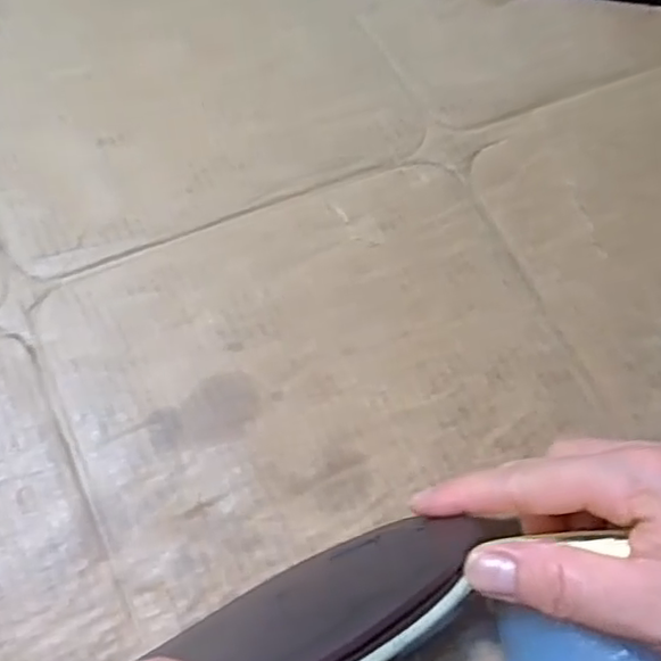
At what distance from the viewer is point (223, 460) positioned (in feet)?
1.03

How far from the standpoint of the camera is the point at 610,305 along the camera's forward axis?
377mm

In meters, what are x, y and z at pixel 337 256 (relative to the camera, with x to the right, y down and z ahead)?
(0.001, -0.036, 0.365)

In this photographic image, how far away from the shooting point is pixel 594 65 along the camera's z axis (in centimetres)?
44.5

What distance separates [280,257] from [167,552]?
0.15 m

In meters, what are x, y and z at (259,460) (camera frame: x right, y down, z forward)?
(-0.034, 0.059, 0.316)

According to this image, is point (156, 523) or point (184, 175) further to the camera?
point (184, 175)

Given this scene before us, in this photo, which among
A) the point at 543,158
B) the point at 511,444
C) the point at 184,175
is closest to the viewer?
the point at 511,444

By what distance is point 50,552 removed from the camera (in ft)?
0.93

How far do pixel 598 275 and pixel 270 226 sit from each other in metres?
0.17

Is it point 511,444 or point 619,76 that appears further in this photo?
point 619,76

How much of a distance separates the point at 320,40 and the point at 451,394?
0.738 ft

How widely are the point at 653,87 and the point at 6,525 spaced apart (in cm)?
42.4

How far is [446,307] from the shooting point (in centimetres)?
36.4

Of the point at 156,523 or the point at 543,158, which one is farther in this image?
the point at 543,158

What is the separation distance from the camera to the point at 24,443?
0.30 m

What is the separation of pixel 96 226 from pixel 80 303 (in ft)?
0.14

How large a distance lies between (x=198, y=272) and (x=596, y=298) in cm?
20.1

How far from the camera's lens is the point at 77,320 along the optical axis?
1.085ft

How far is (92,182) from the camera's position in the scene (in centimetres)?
36.7

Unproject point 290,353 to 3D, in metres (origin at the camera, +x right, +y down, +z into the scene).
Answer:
(-0.021, 0.012, 0.340)

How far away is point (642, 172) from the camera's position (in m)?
0.42

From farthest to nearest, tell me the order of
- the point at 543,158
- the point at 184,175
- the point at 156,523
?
the point at 543,158 → the point at 184,175 → the point at 156,523
